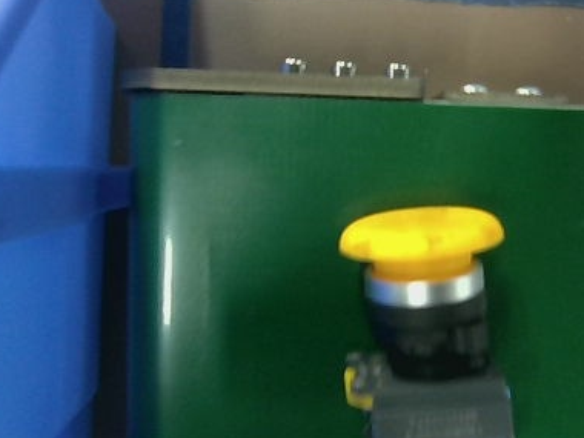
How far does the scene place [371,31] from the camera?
251mm

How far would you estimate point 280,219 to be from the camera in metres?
0.187

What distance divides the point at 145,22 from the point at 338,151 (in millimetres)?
108

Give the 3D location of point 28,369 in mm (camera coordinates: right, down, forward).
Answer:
(-64, 37, 178)

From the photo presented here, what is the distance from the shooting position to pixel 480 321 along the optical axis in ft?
0.600

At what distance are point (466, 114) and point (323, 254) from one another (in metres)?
0.052

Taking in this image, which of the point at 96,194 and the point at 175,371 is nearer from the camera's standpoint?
the point at 175,371

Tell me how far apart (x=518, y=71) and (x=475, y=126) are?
0.266 feet

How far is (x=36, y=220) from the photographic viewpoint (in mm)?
174

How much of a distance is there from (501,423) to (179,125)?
113mm

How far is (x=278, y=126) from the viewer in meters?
0.185

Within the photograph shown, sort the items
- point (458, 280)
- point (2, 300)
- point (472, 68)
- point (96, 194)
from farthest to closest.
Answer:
point (472, 68) > point (96, 194) > point (458, 280) > point (2, 300)

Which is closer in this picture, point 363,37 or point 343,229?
point 343,229

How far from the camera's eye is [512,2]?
9.77 inches

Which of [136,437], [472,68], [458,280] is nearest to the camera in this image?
[458,280]

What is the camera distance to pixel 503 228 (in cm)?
18.6

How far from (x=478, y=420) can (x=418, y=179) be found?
0.209 feet

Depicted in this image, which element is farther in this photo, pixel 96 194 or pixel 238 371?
pixel 96 194

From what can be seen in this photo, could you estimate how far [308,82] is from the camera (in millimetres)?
185

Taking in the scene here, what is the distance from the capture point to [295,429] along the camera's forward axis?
0.192m

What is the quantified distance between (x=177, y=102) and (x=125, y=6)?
0.088 metres

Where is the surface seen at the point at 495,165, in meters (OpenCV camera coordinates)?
(0.053, -0.014, 0.184)

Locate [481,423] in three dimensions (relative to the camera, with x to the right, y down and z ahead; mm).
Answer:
(48, 52, 181)
